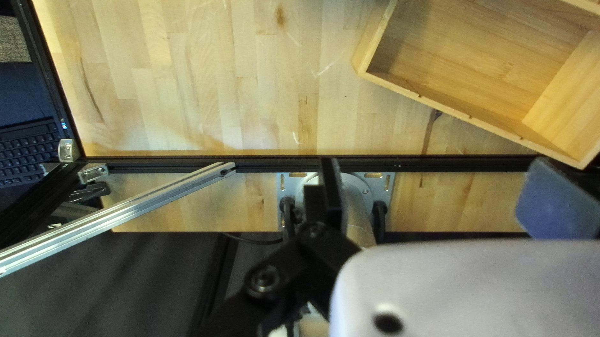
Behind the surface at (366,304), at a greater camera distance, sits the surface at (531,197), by 0.074 meters.
